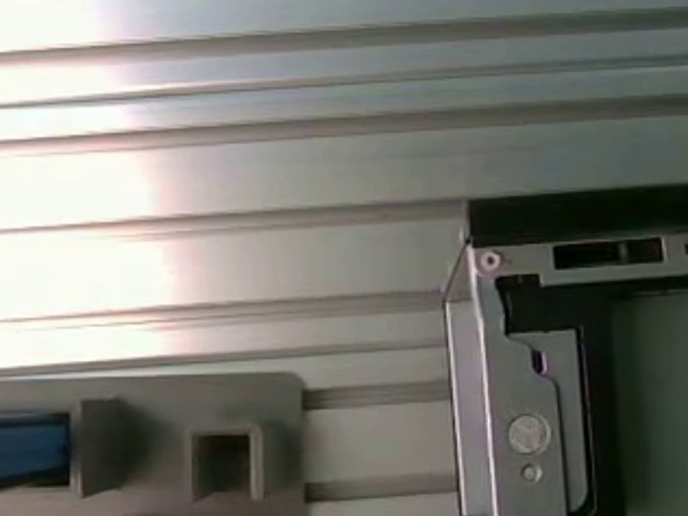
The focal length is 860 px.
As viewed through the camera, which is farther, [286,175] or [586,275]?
[286,175]

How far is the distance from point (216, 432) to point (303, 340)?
0.07m

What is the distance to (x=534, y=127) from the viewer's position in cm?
38.2

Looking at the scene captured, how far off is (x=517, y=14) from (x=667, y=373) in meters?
0.23

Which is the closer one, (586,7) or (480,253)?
(480,253)

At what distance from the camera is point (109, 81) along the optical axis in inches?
15.81

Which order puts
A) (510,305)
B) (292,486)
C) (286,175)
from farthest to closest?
(286,175)
(292,486)
(510,305)

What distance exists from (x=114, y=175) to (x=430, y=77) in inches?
5.75

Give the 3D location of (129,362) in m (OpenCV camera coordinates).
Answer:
(-0.093, 0.046, 0.384)

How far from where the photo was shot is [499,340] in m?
0.20

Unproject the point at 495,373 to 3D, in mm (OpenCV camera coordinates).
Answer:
(36, 27, 199)

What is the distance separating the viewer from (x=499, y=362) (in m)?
0.20

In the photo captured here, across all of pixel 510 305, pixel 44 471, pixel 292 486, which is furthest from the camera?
pixel 292 486

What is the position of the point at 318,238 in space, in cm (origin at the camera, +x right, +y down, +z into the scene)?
(-1.0, -0.8, 38.4)

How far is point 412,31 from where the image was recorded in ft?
1.29

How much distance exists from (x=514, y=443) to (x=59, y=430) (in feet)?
0.66

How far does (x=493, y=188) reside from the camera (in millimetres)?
380

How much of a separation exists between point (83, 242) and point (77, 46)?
0.09 m

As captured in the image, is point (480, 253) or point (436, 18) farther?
point (436, 18)

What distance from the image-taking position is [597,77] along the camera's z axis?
0.38m

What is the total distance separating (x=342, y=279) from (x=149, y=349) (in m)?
0.09

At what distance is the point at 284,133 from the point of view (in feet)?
1.28

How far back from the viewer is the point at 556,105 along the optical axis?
383mm
